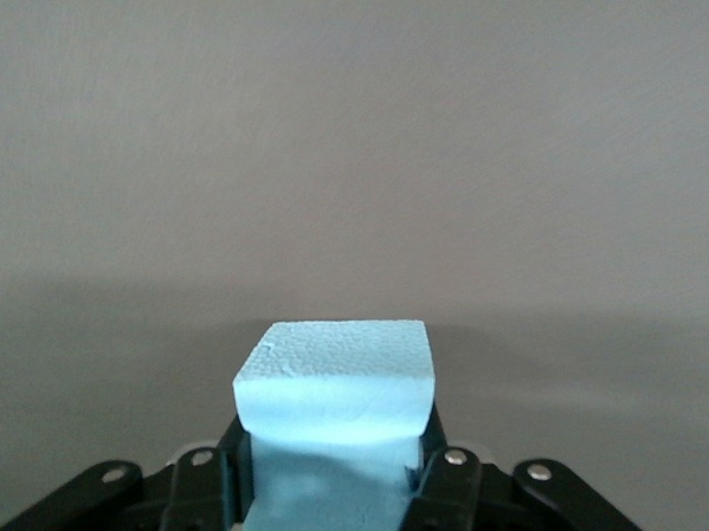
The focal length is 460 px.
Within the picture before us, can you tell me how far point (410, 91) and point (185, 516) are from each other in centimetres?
17.9

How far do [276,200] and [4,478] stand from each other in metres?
0.19

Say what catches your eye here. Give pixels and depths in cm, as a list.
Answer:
- blue block (335, 381): 12.8 cm

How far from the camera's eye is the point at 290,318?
215mm

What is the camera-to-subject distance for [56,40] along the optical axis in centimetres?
20.2

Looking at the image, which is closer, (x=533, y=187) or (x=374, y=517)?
(x=374, y=517)

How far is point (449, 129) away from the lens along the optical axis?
203 millimetres

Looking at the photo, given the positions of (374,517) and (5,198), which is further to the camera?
(5,198)

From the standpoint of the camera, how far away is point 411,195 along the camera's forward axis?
0.21 meters

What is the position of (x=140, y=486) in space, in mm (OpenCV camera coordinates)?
(-53, 55, 113)

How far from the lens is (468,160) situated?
0.20m

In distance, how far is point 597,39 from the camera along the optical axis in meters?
0.20

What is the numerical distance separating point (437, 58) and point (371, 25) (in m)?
0.03

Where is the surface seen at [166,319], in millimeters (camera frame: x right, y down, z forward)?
(-88, 26, 216)

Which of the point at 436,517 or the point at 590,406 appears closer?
the point at 436,517

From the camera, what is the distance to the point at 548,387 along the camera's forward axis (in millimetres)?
217

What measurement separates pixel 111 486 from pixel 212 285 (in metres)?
0.12

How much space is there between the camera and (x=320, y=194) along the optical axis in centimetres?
20.8
